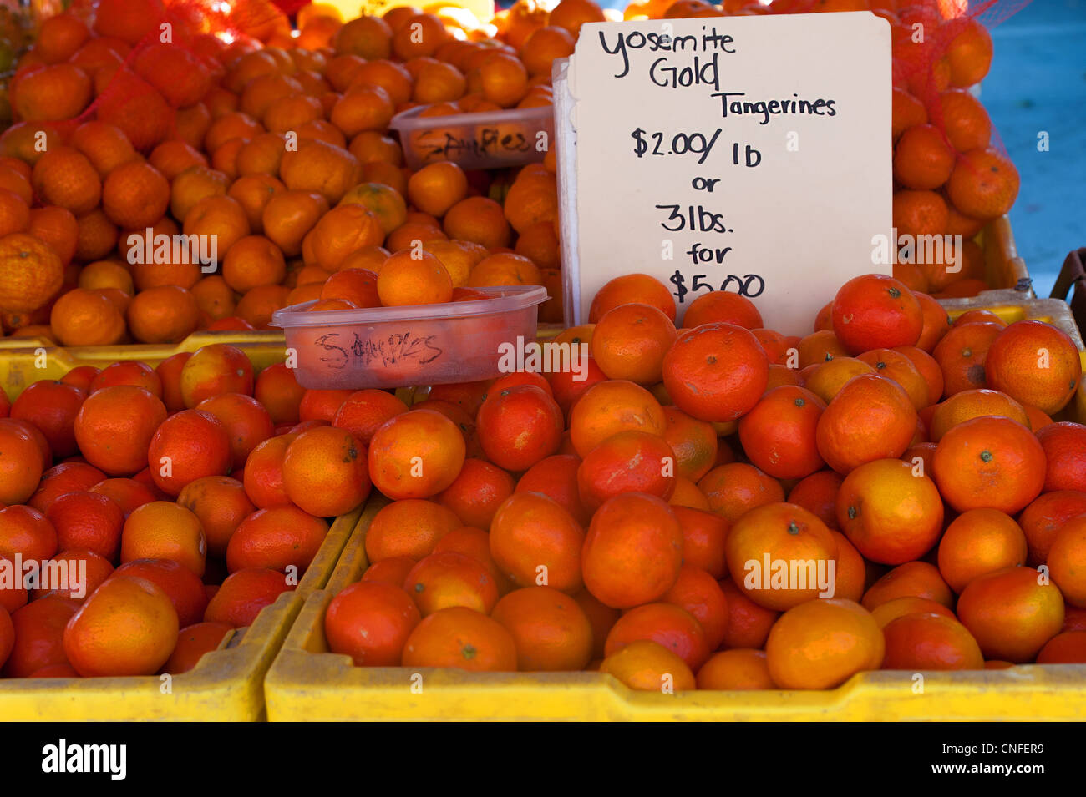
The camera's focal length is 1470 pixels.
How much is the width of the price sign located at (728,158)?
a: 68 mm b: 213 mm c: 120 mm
b
